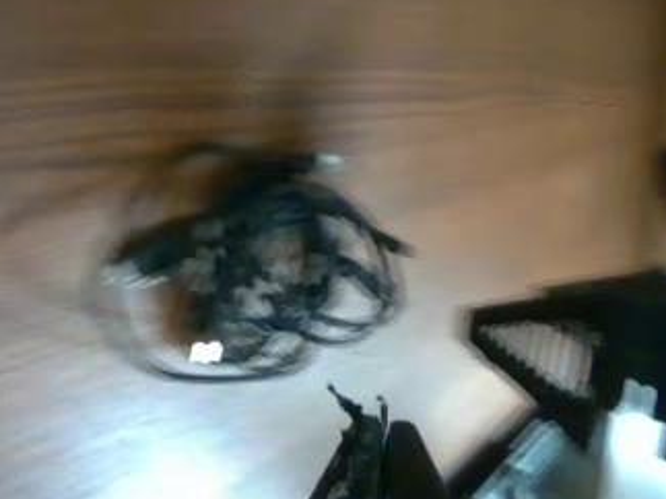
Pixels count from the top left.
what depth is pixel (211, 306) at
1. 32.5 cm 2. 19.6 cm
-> 1. 32.5 cm
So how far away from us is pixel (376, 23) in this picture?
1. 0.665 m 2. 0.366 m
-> 2. 0.366 m
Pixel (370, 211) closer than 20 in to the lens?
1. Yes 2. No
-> 1. Yes
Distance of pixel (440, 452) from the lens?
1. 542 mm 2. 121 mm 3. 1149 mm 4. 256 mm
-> 1. 542 mm
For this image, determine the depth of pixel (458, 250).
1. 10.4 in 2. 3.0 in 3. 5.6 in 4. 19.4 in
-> 4. 19.4 in
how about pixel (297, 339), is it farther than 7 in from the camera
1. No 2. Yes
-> 2. Yes
